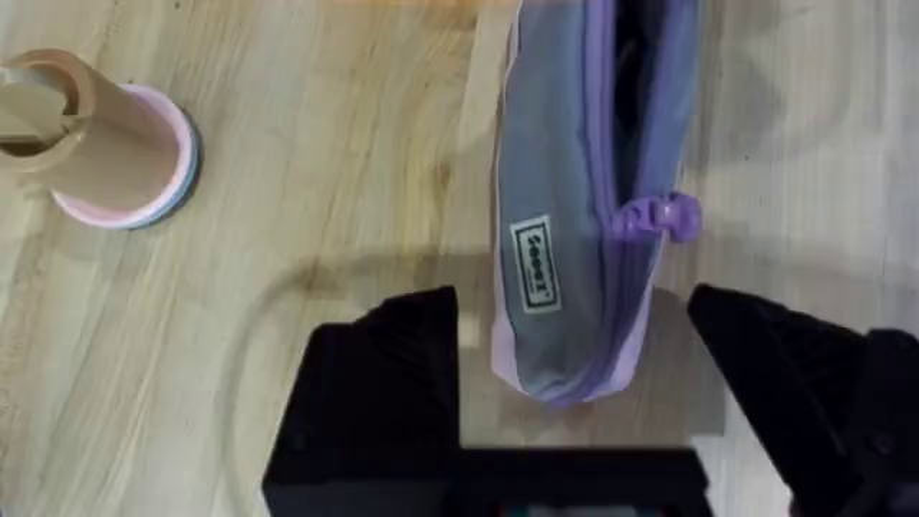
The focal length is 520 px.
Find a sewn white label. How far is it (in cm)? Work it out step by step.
Location: (540, 293)
Endpoints: (529, 220), (542, 311)
Apparent size = √((542 − 529)² + (311 − 220)²) = 92 px
Real size ≈ 3.9 cm
Depth = focal length × real size ÷ apparent size = 520 × 3.9 ÷ 92 = 22.0 cm
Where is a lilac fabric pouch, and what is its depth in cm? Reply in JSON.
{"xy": [600, 52], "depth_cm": 18.7}
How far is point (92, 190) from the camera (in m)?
0.25
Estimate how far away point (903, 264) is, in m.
0.27
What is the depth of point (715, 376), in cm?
26.6
